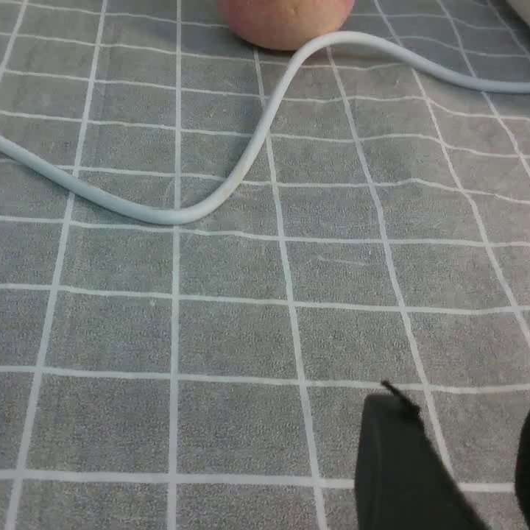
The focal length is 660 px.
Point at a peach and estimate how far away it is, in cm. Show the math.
Pixel: (275, 23)
Endpoints: (229, 25), (341, 25)
Span in the image = 341 - 229 = 112 px
Real span ≈ 6.6 cm
Depth = focal length · real span / span in the image = 660 · 6.6 / 112 = 38.9 cm
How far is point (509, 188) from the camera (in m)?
0.344
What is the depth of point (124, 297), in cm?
24.6
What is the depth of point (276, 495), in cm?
20.3
